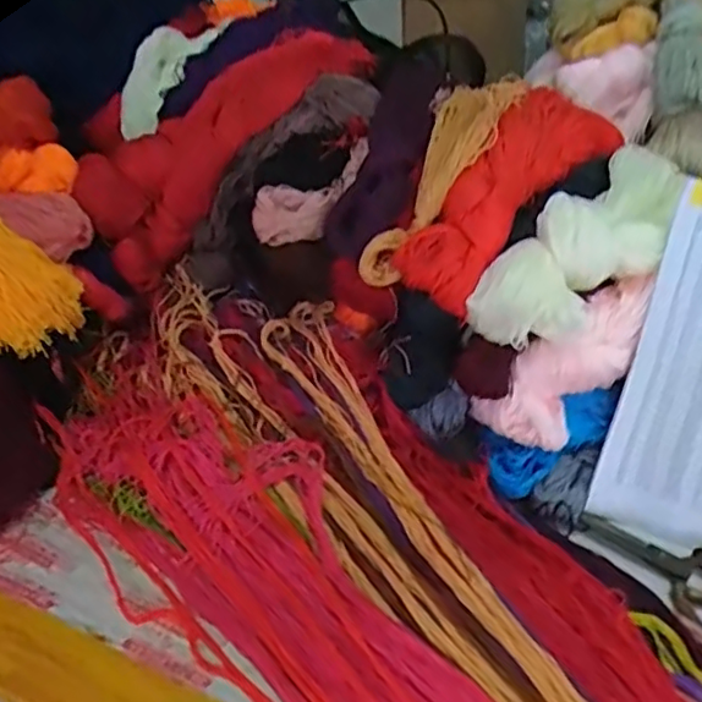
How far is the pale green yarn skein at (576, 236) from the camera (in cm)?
62.4
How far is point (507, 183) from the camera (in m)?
0.62
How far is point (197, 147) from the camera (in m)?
0.70
